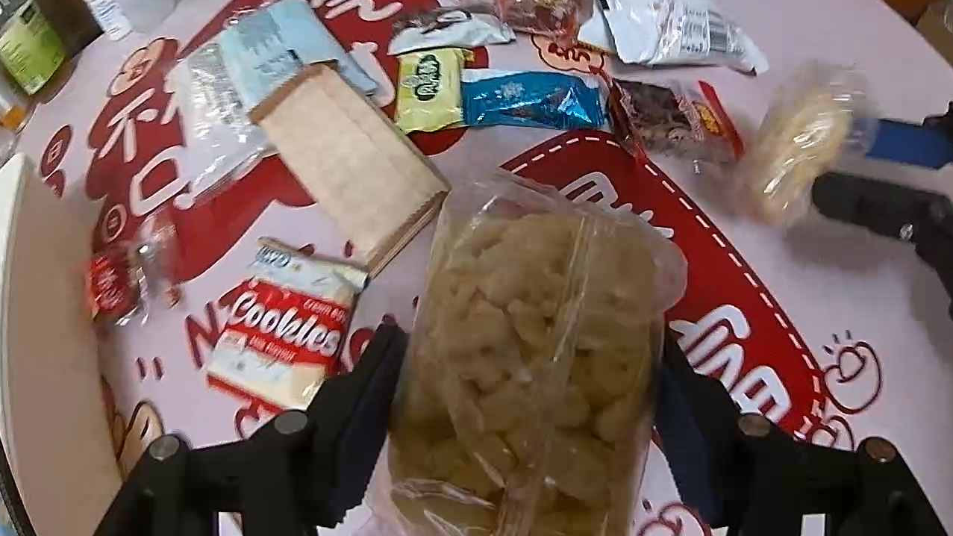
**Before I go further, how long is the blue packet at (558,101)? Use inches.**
Roughly 3.1 in

